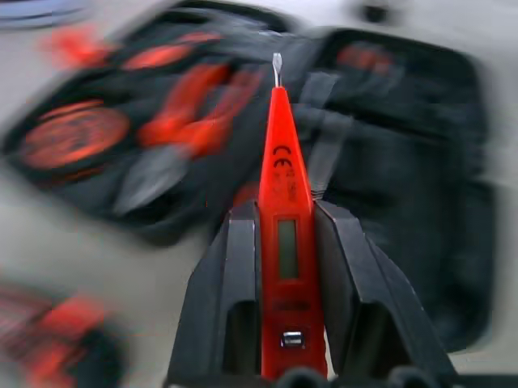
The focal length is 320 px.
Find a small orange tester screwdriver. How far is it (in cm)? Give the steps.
Pixel: (283, 175)
Opposite edges: (259, 216), (313, 215)
Apparent span = √((313 - 259)² + (216 - 215)²) = 54 px
Real span ≈ 1.5 cm
Distance from the camera = focal length × real span / apparent span = 320 × 1.5 / 54 = 8.9 cm
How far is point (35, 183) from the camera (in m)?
0.184
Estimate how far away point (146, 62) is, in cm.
25.0
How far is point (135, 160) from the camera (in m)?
0.199
